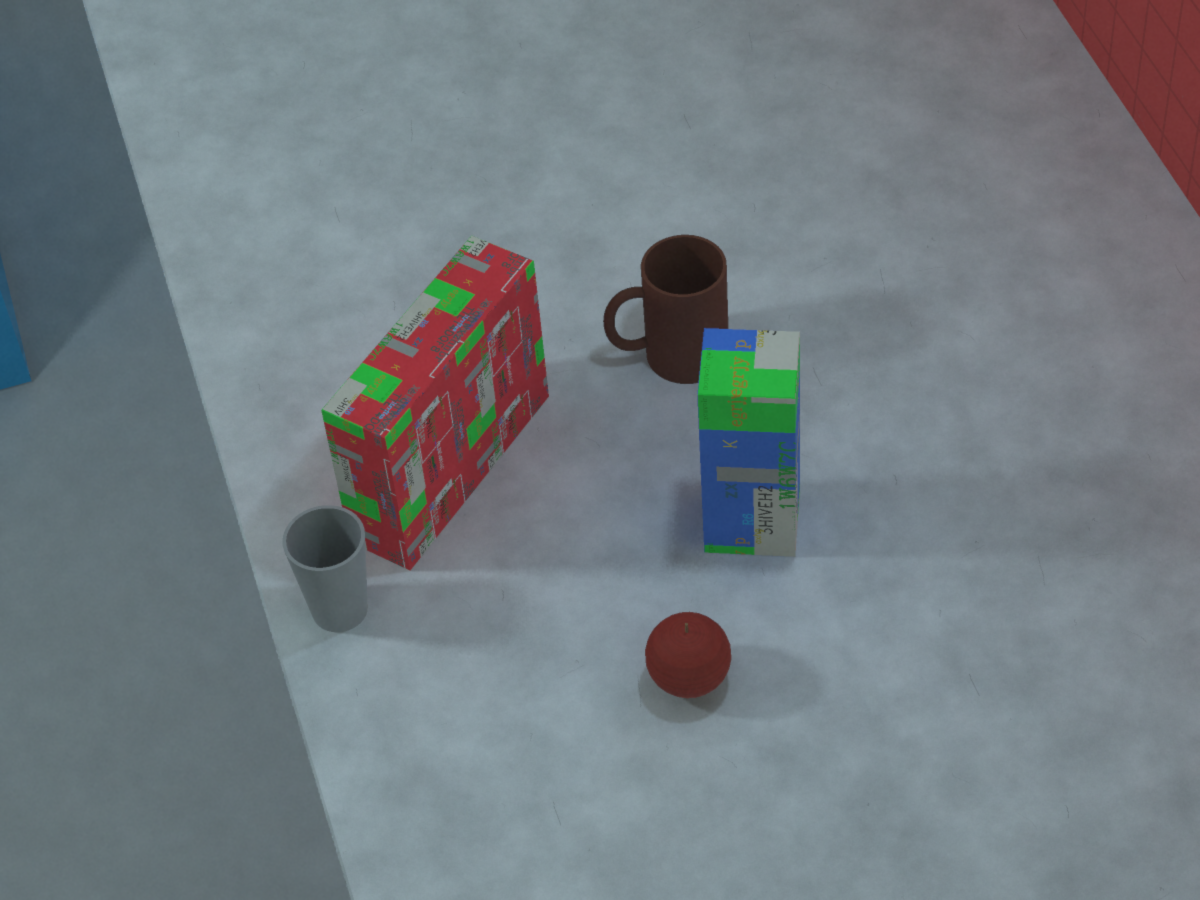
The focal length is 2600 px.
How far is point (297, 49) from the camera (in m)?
2.578
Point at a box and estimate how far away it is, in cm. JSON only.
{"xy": [750, 441], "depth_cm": 203.2}
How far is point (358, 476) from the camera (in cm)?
208.9
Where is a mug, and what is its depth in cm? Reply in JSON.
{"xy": [676, 305], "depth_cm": 219.2}
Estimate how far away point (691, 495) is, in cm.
218.9
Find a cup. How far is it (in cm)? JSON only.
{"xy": [329, 565], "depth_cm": 212.5}
